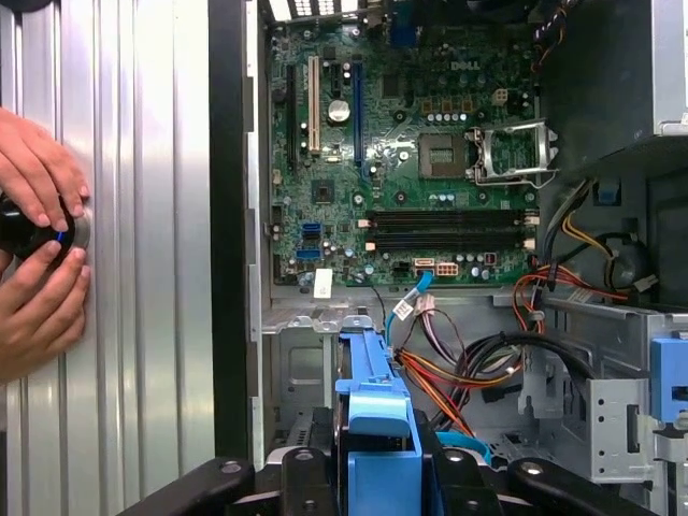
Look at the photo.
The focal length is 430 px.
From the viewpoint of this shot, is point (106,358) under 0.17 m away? No.
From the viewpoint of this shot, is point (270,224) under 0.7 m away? Yes.
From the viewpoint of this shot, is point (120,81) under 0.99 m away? Yes.
